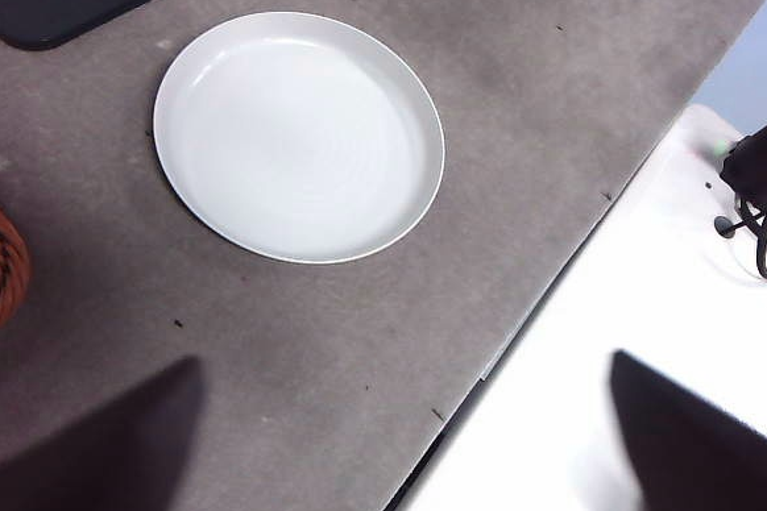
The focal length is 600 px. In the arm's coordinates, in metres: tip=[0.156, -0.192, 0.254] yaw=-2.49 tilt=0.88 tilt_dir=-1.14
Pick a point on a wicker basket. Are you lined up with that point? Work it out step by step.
Wicker basket: at (4, 269)
Going straight down, the gripper lands at: (302, 481)
Gap right in the image ~ -0.143 m
Gap up in the image ~ 0.076 m
Image right, in the arm's axes = (cos(yaw), sin(yaw)) = (cos(-2.49), sin(-2.49)) = (-0.795, -0.606)
Image up, in the arm's axes = (-sin(yaw), cos(yaw)) = (0.606, -0.795)
Move = gap right * image right + gap up * image up = -0.143 * (-0.795, -0.606) + 0.076 * (0.606, -0.795) = (0.160, 0.026) m
New position = tip + move = (0.156, -0.192) + (0.160, 0.026) = (0.316, -0.166) m
Distance to move = sqrt(0.160**2 + 0.026**2) = 0.162 m
Lined up (within 0.02 m)? 0.162 >= 0.02, so no
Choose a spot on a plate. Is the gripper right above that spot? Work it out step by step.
Plate: at (299, 138)
Going straight down, the gripper lands at: (302, 481)
Gap right in the image ~ -0.020 m
Gap up in the image ~ 0.210 m
Image right, in the arm's axes = (cos(yaw), sin(yaw)) = (cos(-2.49), sin(-2.49)) = (-0.795, -0.606)
Image up, in the arm's axes = (-sin(yaw), cos(yaw)) = (0.606, -0.795)
Move = gap right * image right + gap up * image up = -0.020 * (-0.795, -0.606) + 0.210 * (0.606, -0.795) = (0.143, -0.155) m
New position = tip + move = (0.156, -0.192) + (0.143, -0.155) = (0.299, -0.347) m
Distance to move = sqrt(0.143**2 + (-0.155)**2) = 0.211 m
Lined up (within 0.02 m)? 0.211 >= 0.02, so no
